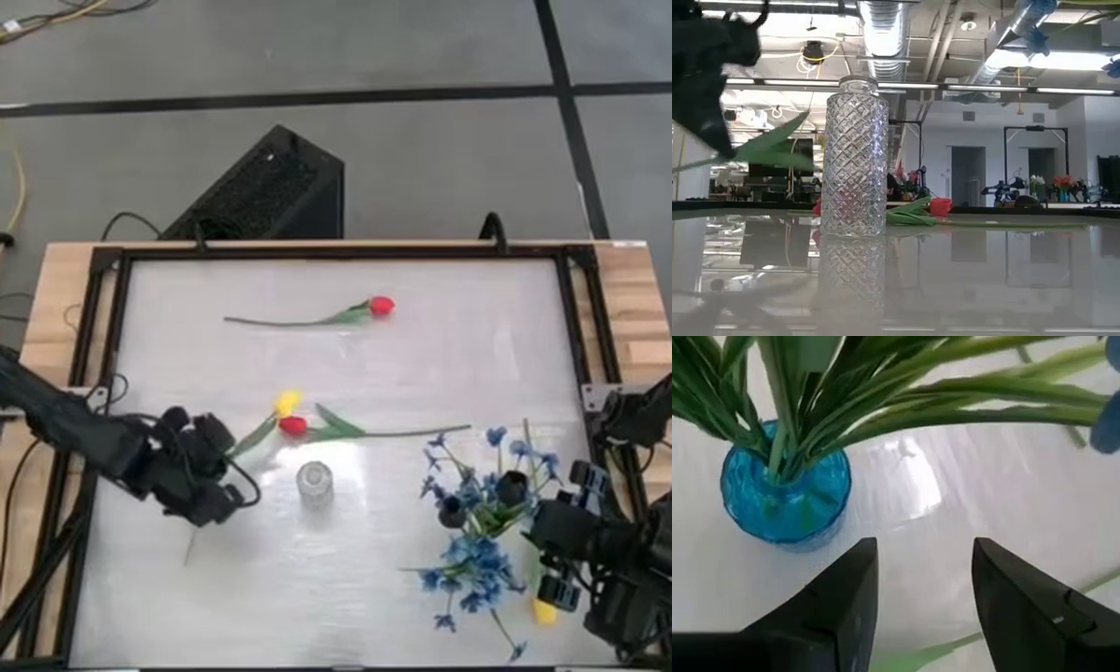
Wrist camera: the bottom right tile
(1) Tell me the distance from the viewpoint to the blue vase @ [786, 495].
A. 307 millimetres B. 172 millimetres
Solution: B
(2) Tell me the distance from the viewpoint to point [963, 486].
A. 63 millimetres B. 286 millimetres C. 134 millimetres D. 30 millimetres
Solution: B
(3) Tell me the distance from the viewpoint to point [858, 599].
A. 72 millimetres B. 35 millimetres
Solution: A
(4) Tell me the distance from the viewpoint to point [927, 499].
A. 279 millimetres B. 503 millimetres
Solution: A
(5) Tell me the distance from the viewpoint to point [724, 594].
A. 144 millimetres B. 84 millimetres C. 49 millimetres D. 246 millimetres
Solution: D
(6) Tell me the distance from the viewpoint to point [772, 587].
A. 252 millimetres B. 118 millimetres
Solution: A
